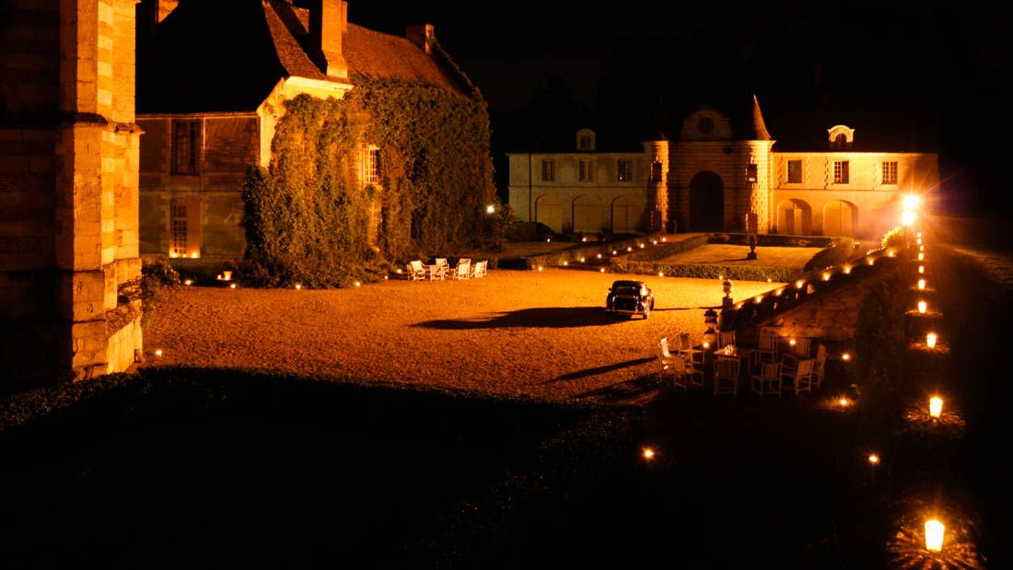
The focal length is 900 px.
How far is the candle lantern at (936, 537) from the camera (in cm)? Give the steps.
Edge pixels: (934, 518), (934, 552)
True size ~ 22.6 cm
Size in pixels = 552 - 518 = 34 px
Distance from the camera = focal length * true size / size in pixels = 900 * 22.6 / 34 = 598.2 cm
